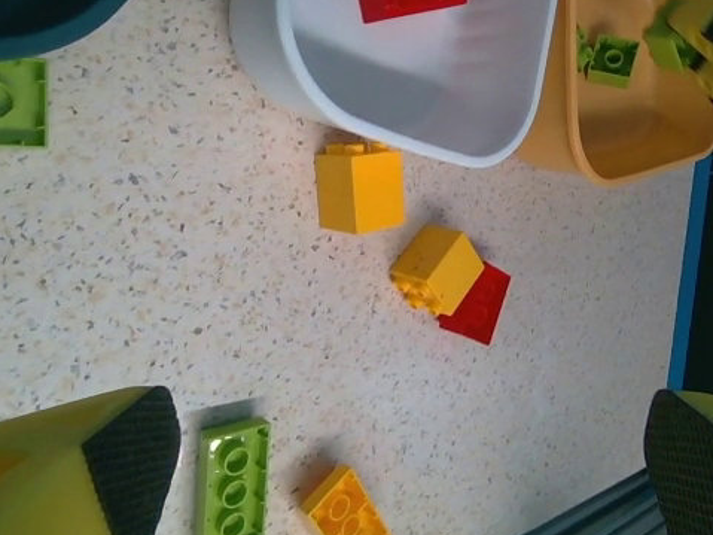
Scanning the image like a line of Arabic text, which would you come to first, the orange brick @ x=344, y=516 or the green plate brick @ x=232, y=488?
the orange brick
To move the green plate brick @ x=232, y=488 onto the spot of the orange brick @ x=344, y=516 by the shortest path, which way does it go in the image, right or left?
right
